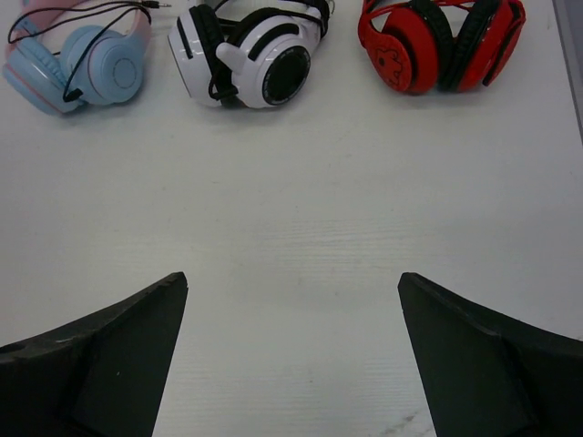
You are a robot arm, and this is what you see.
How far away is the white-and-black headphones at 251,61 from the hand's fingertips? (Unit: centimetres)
about 25.5 cm

